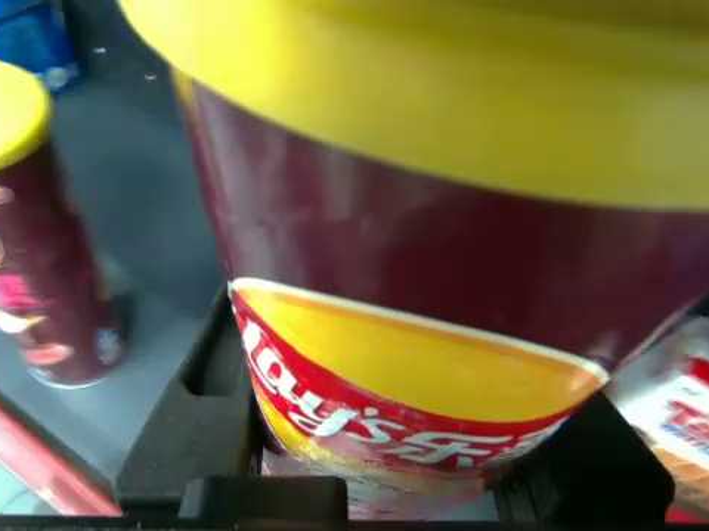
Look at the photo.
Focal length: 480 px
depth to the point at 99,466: 313 mm
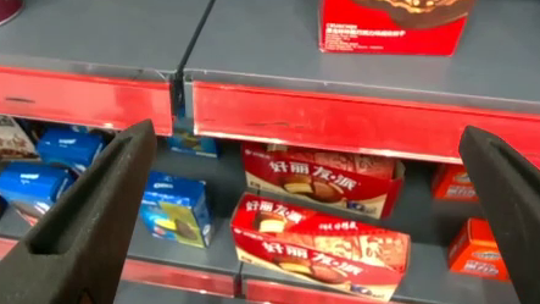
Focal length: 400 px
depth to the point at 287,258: 559 mm
